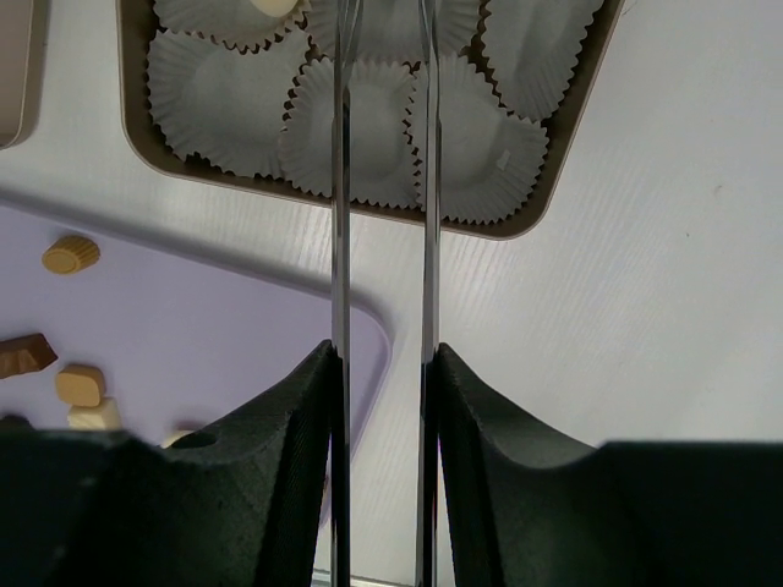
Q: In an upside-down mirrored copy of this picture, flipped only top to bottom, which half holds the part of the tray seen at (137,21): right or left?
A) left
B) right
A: A
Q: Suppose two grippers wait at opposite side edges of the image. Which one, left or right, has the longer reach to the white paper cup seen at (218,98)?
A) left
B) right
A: B
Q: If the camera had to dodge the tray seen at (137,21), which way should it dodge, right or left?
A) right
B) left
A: A
